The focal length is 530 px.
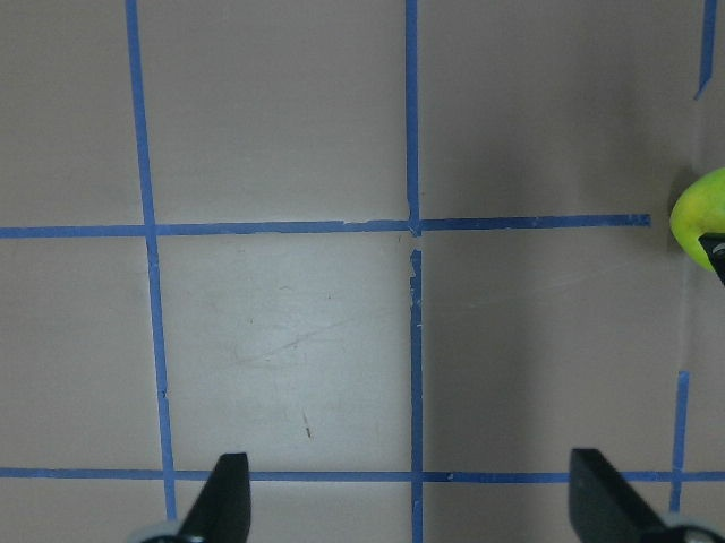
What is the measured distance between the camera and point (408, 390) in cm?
48.8

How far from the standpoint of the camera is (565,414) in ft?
1.584

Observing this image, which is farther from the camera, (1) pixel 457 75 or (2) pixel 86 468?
(2) pixel 86 468

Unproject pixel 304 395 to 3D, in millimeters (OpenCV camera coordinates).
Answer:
(-58, 115, 494)

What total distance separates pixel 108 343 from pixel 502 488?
0.397m

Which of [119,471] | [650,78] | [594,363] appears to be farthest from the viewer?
[119,471]

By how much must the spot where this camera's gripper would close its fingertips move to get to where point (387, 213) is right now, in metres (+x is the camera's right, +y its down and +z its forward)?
(0.007, -0.111, 0.304)

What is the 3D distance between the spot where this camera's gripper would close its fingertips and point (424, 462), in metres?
0.361

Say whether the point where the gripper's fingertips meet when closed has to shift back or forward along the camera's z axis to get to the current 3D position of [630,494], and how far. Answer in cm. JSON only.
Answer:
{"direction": "back", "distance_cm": 4.3}

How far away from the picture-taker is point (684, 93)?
1.434 ft

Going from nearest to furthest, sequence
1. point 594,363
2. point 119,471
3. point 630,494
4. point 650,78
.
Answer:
1. point 630,494
2. point 650,78
3. point 594,363
4. point 119,471

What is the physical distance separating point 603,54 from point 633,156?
0.291ft

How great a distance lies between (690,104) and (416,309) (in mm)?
288

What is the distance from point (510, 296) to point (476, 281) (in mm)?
34

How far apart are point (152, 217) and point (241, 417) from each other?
0.671 ft

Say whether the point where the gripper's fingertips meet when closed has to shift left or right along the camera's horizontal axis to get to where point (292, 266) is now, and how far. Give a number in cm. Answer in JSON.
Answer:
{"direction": "left", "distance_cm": 7.8}

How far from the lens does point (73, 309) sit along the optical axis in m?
0.493

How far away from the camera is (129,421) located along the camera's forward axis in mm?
507

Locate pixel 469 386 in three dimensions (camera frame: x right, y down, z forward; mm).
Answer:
(96, 104, 484)

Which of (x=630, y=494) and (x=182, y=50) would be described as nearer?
(x=630, y=494)

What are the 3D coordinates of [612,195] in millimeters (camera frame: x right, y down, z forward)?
(212, -68, 452)

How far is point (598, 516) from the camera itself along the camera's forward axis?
0.126m

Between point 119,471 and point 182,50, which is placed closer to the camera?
point 182,50

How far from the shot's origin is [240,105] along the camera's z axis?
45.8cm

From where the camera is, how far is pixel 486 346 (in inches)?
18.80

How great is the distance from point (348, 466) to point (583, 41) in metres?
0.432

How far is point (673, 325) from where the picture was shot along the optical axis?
0.466 m
